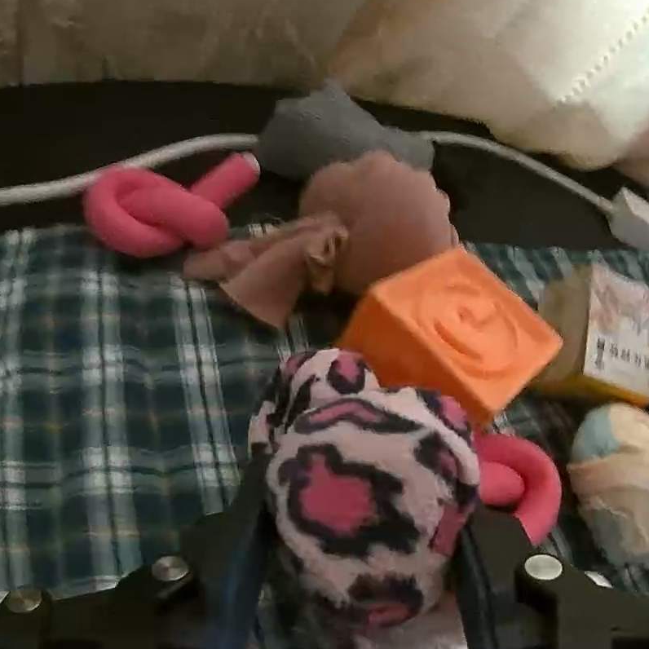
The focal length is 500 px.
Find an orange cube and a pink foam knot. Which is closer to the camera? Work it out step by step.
Orange cube: at (452, 332), depth: about 15.2 cm
Pink foam knot: at (155, 212), depth: about 18.4 cm
Comparison: 15.2 < 18.4
Closer to the camera: orange cube
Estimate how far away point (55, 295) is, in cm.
16.6
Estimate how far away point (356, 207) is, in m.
0.185
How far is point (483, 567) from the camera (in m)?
0.081
